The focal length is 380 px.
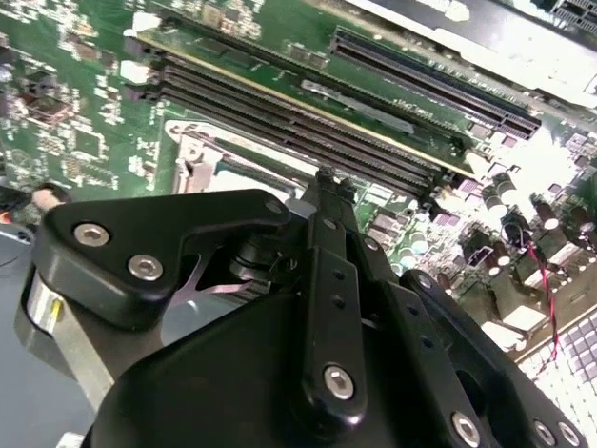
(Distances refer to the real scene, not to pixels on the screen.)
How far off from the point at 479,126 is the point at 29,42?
0.675ft

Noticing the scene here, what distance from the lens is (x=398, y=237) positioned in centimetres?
20.6

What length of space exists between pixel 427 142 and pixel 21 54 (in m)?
0.190

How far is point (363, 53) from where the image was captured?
0.142m

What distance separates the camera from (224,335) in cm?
7.0

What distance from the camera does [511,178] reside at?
176 millimetres

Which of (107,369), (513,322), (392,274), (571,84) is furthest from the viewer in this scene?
(513,322)

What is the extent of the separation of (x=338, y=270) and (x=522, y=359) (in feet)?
0.529

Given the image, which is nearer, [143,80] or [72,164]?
[143,80]

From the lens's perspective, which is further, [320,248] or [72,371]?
[320,248]

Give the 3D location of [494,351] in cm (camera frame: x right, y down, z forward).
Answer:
(5.1, 3.3, 9.8)

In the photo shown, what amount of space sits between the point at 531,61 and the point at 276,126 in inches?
4.45

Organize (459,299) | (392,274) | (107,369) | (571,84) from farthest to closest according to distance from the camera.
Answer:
1. (459,299)
2. (392,274)
3. (571,84)
4. (107,369)

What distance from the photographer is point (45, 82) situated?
177 mm

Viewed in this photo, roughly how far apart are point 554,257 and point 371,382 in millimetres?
151

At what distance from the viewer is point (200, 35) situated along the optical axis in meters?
0.147

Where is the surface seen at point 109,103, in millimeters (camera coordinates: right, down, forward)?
(-93, -59, 184)

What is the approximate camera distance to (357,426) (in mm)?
65

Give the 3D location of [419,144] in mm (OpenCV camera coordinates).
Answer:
(46, -31, 145)

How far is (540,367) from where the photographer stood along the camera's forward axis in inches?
7.35

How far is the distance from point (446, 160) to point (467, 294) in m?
0.112

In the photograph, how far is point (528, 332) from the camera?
19.5 centimetres

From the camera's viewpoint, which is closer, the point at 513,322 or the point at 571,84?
the point at 571,84
